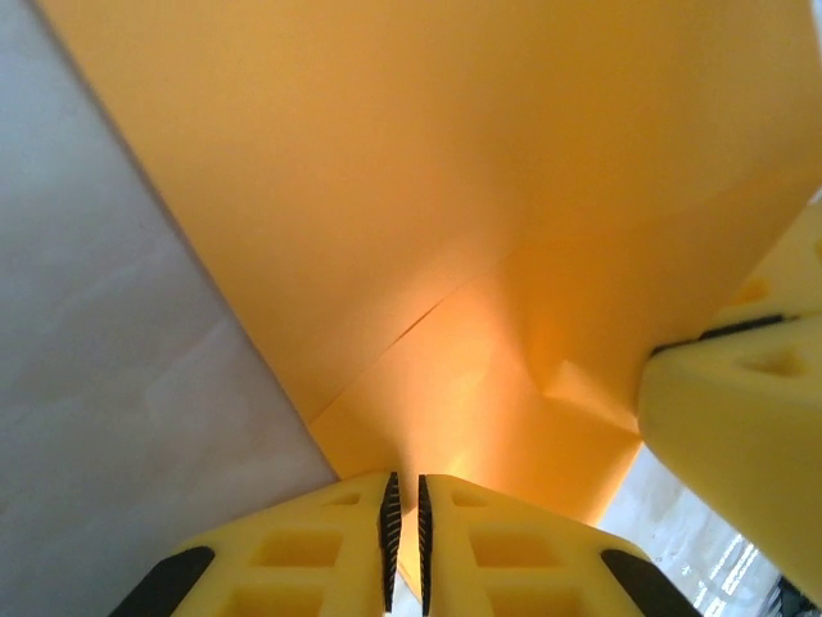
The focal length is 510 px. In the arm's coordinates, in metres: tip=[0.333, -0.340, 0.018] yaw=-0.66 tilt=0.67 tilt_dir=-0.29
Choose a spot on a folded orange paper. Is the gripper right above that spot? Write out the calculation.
Folded orange paper: pixel (385, 193)
Where the gripper would land: (405, 496)
Gap right in the image ≈ -0.005 m
Gap up in the image ≈ 0.055 m
Image right, in the arm's axes = (cos(yaw), sin(yaw)) = (cos(-0.66), sin(-0.66)) = (0.790, -0.613)
Image up, in the arm's axes = (-sin(yaw), cos(yaw)) = (0.613, 0.790)
Move = gap right × image right + gap up × image up = -0.005 × (0.790, -0.613) + 0.055 × (0.613, 0.790) = (0.030, 0.047) m
New position = tip + move = (0.333, -0.340) + (0.030, 0.047) = (0.363, -0.293) m
Length of the move = √(0.030² + 0.047²) = 0.056 m
Lined up (within 0.02 m)? 0.056 ≥ 0.02, so no
